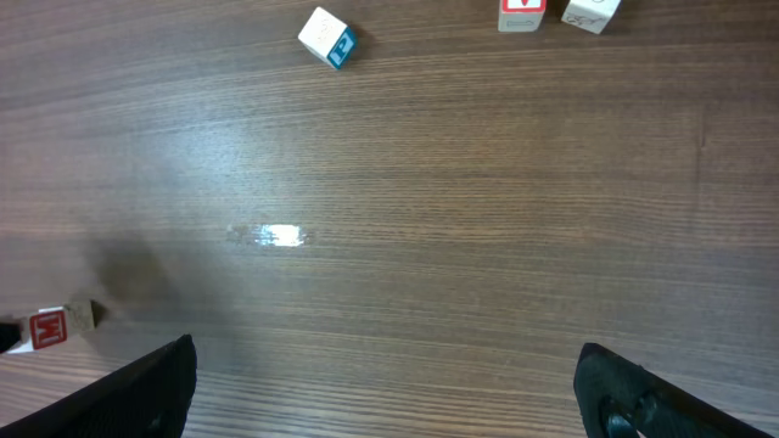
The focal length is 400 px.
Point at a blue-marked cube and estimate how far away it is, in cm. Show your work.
Location: (329, 38)
Endpoints: (307, 24), (349, 52)
Apparent size = √((349 - 307)² + (52 - 24)²) = 50 px
Physical size ≈ 3.9 cm
Depth = focal length · physical size / apparent size = 400 · 3.9 / 50 = 31.2 cm
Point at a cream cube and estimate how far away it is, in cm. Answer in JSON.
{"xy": [520, 17], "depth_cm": 29.0}
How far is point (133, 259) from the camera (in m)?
0.383
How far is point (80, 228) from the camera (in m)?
0.395
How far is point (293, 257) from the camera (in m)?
0.349
